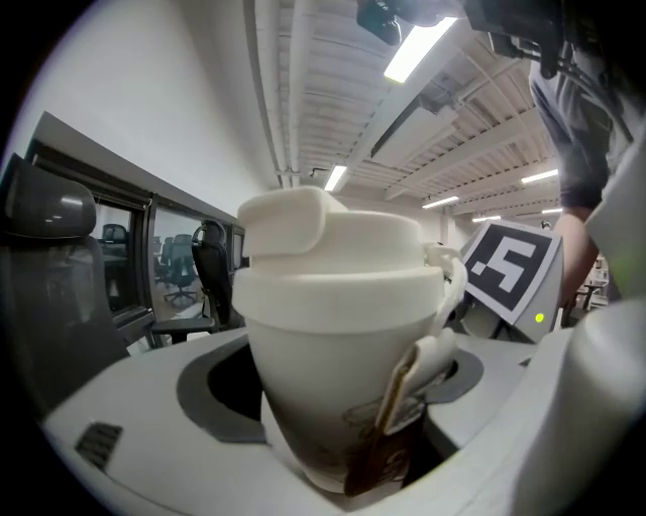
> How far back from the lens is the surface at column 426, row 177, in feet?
It's roughly 10 ft from the lens.
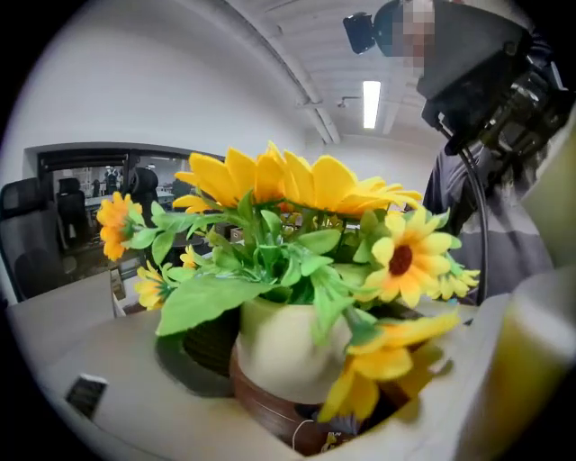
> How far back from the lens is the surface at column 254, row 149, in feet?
It's roughly 6 ft from the lens.
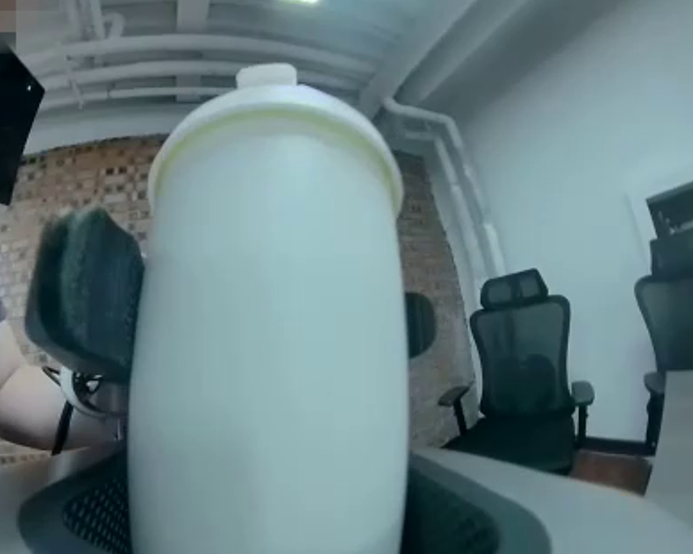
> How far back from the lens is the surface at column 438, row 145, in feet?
It's roughly 6 ft from the lens.
